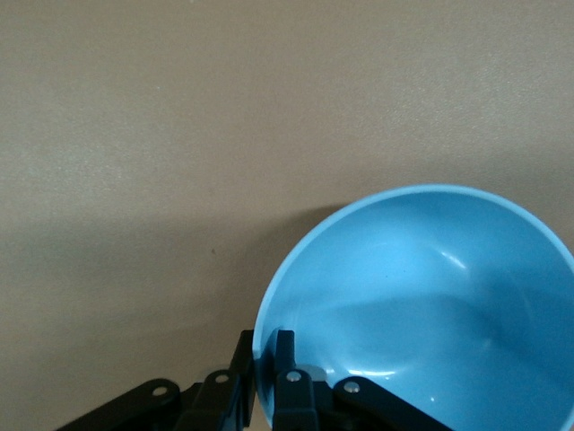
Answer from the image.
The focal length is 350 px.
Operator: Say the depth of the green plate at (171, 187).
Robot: This photo doesn't show any green plate.
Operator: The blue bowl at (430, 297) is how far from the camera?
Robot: 18.0 centimeters
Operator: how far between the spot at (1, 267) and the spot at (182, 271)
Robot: 9.6 centimeters
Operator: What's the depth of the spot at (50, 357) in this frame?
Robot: 18.9 centimeters
